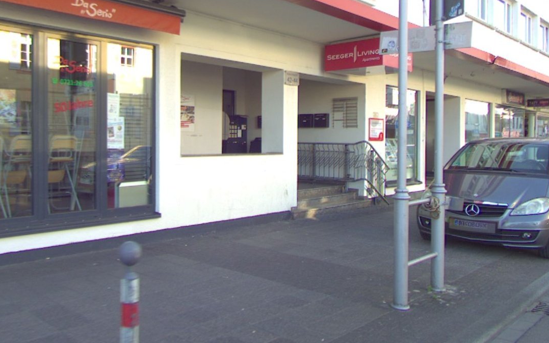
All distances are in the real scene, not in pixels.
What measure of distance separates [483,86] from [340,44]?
965 centimetres

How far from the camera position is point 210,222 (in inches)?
312

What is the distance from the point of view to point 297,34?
9586 millimetres

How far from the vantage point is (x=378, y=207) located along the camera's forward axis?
1134 centimetres

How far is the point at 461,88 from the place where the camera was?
16223 mm

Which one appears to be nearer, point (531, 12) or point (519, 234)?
point (519, 234)

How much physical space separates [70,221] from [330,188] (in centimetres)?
675

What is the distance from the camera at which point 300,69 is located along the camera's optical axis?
31.8ft

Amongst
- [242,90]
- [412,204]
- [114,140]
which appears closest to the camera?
[412,204]

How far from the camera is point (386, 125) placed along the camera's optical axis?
1247cm

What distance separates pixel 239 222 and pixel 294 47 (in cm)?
338

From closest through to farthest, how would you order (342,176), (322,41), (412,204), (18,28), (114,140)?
(412,204)
(18,28)
(114,140)
(322,41)
(342,176)

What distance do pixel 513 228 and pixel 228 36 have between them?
15.6 ft

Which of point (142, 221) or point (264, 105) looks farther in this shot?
point (264, 105)

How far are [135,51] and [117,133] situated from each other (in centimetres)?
146

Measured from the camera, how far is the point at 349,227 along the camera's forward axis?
8.80m

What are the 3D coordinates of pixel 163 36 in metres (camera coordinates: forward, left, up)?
(7.03, 1.58, 1.86)

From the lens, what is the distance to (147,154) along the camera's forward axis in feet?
23.3

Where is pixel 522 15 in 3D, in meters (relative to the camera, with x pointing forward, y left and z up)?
(20.94, -9.39, 5.81)

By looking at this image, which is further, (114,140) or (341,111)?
(341,111)

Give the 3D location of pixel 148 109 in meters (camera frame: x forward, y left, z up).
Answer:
(7.03, 1.80, 0.85)

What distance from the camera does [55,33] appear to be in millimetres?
5765

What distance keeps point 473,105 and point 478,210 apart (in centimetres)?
1265
